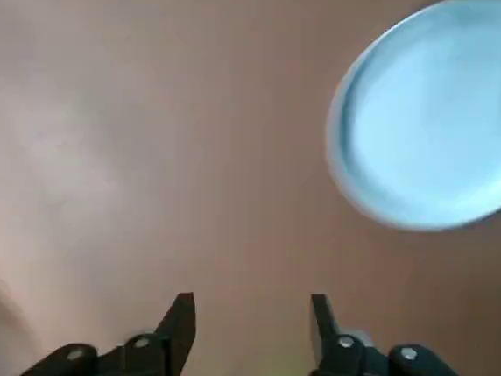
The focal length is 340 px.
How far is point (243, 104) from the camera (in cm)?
29.2
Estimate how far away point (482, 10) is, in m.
0.244
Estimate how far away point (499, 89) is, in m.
0.271
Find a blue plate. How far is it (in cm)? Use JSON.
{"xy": [440, 121], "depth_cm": 28.6}
